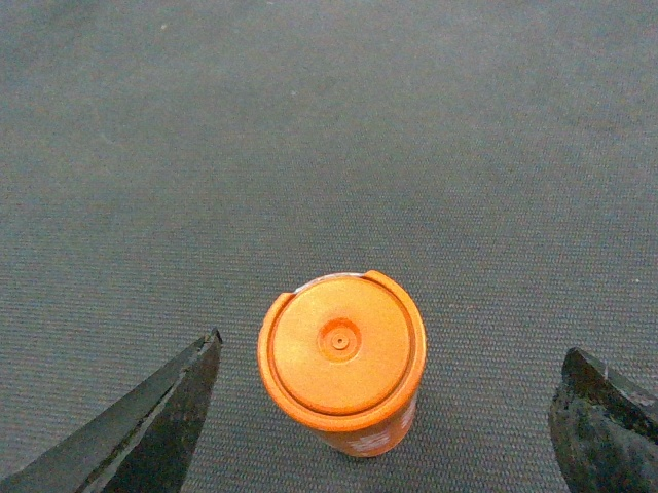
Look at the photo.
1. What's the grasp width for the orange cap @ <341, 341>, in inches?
1.8 inches
